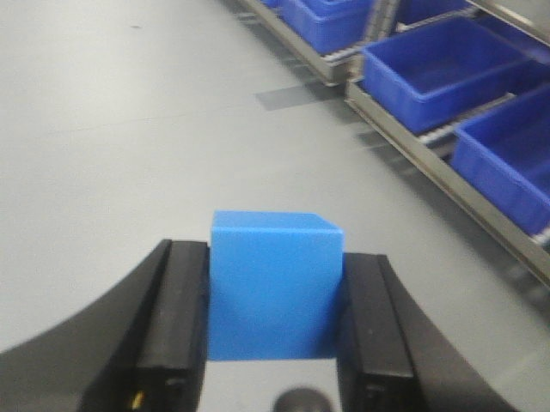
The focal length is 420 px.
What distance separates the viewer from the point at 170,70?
1940 mm

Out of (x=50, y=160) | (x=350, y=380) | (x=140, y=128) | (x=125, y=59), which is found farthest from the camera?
(x=125, y=59)

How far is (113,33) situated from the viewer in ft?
7.404

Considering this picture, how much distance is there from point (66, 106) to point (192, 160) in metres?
0.764

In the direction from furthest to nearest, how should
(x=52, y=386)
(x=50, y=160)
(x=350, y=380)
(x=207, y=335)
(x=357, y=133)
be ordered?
(x=357, y=133) > (x=50, y=160) > (x=207, y=335) > (x=350, y=380) > (x=52, y=386)

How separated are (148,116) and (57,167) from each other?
0.448 meters

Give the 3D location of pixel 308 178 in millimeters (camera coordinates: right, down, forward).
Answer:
(157, -38, 1585)

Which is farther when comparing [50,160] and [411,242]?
[50,160]

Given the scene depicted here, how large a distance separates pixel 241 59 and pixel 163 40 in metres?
0.511

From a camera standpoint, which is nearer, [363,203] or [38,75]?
[363,203]

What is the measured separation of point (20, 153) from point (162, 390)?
174.4cm

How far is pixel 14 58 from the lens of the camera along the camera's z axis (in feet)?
6.638

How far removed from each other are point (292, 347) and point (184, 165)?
1.083m

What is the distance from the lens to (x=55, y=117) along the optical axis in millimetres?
1608

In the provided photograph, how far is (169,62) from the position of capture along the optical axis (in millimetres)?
2021

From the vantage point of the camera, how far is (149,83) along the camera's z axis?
171.2 cm

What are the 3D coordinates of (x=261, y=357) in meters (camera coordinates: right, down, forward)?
(-0.001, 0.043, 0.109)

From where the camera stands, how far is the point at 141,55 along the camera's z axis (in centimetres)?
204.4

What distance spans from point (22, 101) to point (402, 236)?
5.219 ft

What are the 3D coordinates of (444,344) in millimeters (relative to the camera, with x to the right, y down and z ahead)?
(34, 30, 83)

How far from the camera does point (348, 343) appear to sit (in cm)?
9.5

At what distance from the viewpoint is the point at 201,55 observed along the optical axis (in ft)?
6.816

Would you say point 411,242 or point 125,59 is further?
point 125,59
